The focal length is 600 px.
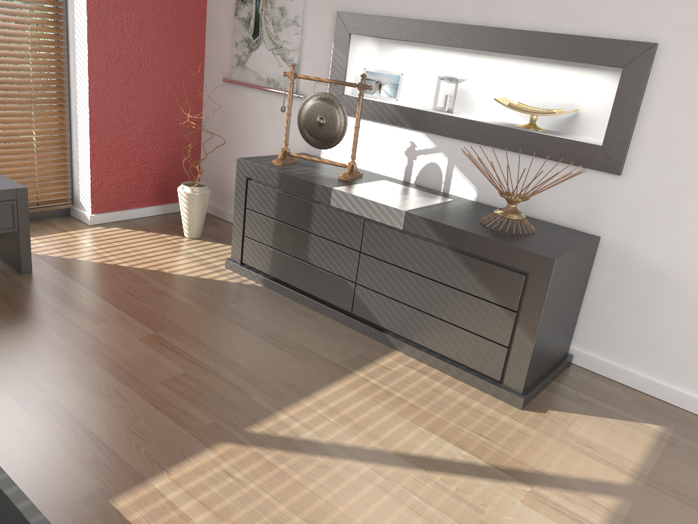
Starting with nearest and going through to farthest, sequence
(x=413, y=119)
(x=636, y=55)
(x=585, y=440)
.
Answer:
(x=585, y=440) < (x=636, y=55) < (x=413, y=119)

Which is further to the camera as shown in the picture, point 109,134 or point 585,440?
point 109,134

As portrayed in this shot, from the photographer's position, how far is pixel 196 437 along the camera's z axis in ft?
6.29

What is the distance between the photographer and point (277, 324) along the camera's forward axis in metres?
2.73

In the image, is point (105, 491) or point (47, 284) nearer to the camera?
point (105, 491)

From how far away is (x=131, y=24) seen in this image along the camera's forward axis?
3.48m

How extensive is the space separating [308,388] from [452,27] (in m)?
1.76

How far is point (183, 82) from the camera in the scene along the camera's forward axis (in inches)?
152

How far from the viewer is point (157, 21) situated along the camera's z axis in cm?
360

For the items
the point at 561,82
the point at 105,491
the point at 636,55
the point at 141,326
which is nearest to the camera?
the point at 105,491

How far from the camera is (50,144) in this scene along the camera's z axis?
3520mm

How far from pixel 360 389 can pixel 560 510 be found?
81 cm

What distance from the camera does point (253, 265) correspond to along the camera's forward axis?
3.17 metres

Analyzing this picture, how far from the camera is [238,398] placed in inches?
84.7

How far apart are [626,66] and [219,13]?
2.48 meters

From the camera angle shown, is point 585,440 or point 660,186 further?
point 660,186

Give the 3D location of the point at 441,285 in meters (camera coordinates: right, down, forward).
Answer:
(0.37, 0.10, 2.45)

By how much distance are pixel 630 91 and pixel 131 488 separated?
2.25 m

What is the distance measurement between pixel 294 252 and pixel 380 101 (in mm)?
928

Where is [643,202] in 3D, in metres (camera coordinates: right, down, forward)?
(1.19, -0.24, 2.44)

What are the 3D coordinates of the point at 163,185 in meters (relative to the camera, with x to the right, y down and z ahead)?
(-1.23, -0.50, 4.00)

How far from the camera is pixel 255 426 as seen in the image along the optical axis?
201cm

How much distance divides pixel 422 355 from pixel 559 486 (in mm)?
800
